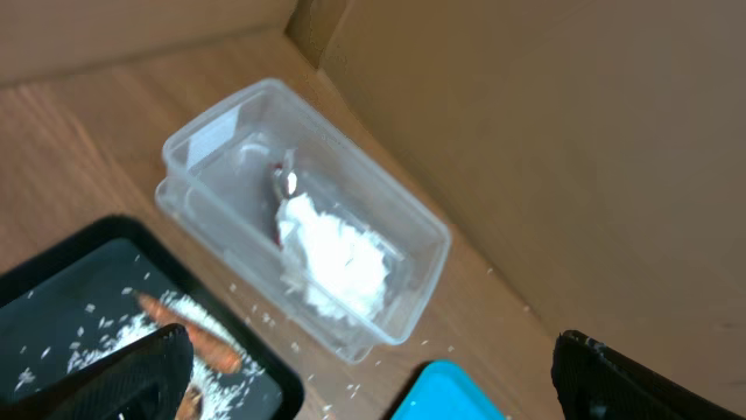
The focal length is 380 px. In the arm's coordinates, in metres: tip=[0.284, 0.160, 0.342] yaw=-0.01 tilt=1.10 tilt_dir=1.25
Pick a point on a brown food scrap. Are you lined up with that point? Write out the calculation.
Brown food scrap: at (213, 350)
Going straight down, the gripper lands at: (182, 416)
Error right in the picture ≈ 0.012 m
Error up in the picture ≈ 0.056 m
Picture right, in the arm's axes = (cos(yaw), sin(yaw)) = (cos(-0.01), sin(-0.01)) = (1.000, -0.010)
Picture up, in the arm's axes = (-sin(yaw), cos(yaw)) = (0.010, 1.000)
Move = error right × picture right + error up × picture up = 0.012 × (1.000, -0.010) + 0.056 × (0.010, 1.000) = (0.013, 0.056) m
Goal = tip + move = (0.284, 0.160) + (0.013, 0.056) = (0.297, 0.216) m
Length of the move = √(0.013² + 0.056²) = 0.057 m
Lined up (within 0.02 m)? 0.057 ≥ 0.02, so no
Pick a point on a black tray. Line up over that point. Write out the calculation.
Black tray: at (78, 274)
Going straight down, the gripper lands at: (182, 416)
Error right in the picture ≈ -0.122 m
Error up in the picture ≈ 0.116 m
Picture right, in the arm's axes = (cos(yaw), sin(yaw)) = (cos(-0.01), sin(-0.01)) = (1.000, -0.010)
Picture up, in the arm's axes = (-sin(yaw), cos(yaw)) = (0.010, 1.000)
Move = error right × picture right + error up × picture up = -0.122 × (1.000, -0.010) + 0.116 × (0.010, 1.000) = (-0.121, 0.117) m
Goal = tip + move = (0.284, 0.160) + (-0.121, 0.117) = (0.163, 0.277) m
Length of the move = √((-0.121)² + 0.117²) = 0.168 m
Lined up before moving (within 0.02 m)? 0.168 ≥ 0.02, so no
